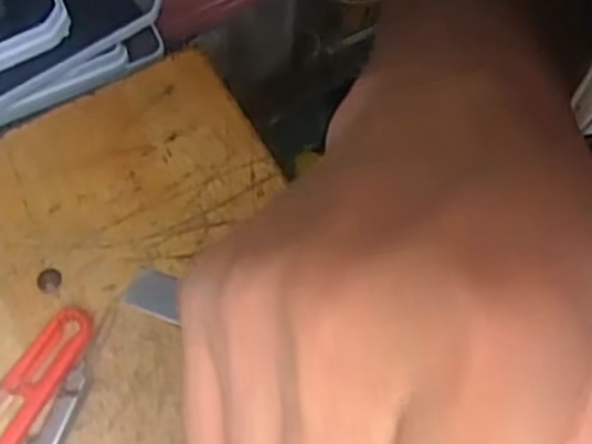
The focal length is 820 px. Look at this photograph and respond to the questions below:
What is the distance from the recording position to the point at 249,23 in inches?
19.44

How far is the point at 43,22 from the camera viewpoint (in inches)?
15.32

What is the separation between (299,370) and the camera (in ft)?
0.470

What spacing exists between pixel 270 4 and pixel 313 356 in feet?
1.237

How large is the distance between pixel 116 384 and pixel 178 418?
30 mm

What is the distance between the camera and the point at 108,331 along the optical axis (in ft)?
1.155

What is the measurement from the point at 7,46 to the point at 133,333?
0.155 metres

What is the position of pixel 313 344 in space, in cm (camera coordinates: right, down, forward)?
(0.3, 2.0, 14.2)

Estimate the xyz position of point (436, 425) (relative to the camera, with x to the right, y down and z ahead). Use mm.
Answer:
(21, 30, 132)

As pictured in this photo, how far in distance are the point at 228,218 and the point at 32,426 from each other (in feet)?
0.394

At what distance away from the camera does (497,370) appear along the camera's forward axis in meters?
0.130

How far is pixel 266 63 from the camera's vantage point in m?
0.561

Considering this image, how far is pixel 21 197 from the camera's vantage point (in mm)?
377

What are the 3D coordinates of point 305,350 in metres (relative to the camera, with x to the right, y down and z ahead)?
(0.001, 0.021, 0.142)

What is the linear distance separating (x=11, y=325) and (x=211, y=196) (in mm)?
105

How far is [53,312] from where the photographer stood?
0.357m

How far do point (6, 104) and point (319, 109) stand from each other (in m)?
0.279

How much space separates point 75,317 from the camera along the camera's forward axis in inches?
13.79
